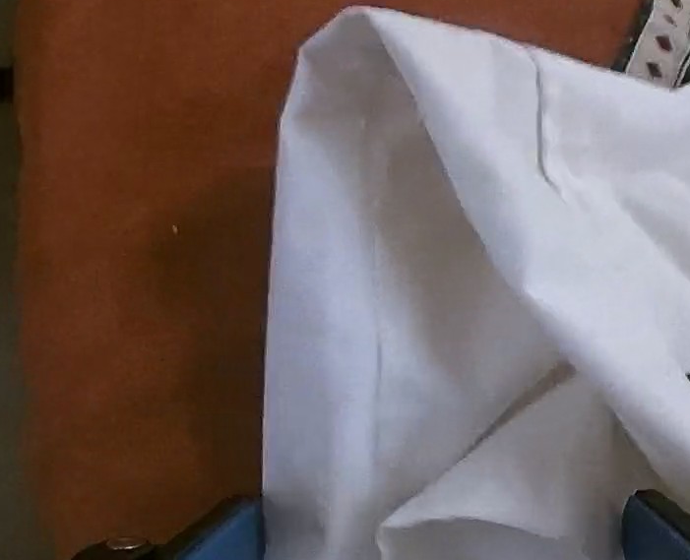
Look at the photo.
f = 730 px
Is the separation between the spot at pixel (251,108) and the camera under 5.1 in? No.
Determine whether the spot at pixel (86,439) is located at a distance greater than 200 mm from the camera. No.
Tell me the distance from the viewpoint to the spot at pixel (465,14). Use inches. 9.8 in.
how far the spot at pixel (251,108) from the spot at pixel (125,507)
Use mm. 112 mm.
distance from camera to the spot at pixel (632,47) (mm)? 282 mm.
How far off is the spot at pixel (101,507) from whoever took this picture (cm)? 15.5 cm.
